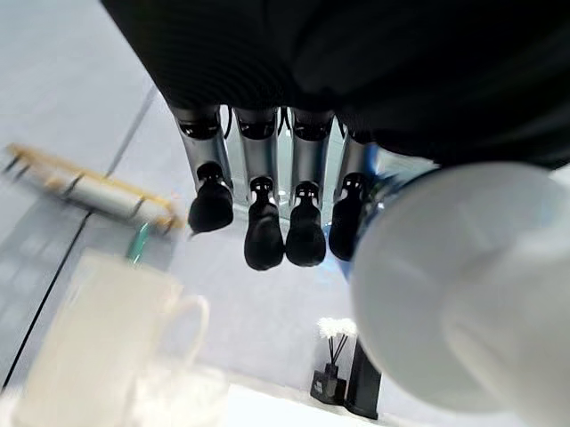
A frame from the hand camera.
Work out how far pixel (57, 61) is from the camera's viewpoint. Answer in inches. Digits only.
26.8

Depth reading at pixel (23, 221)? Answer in inches. Digits only.
21.8

Give me the range from the camera to pixel (256, 230). Answer in inches. Digits only.
4.6

distance pixel (256, 230) and pixel (410, 189)
Answer in inches. Digits only.
2.5

Not the pixel distance, the real one: how far is pixel (404, 367) from pixel (23, 221)? Answer in inches. Digits only.
29.0

How far into the scene is pixel (459, 177), counting from the camera? Answer in inches. Digits only.
2.7

What's the spatial distance between pixel (459, 177) and pixel (426, 208)? Answer in inches. Digits only.
0.4

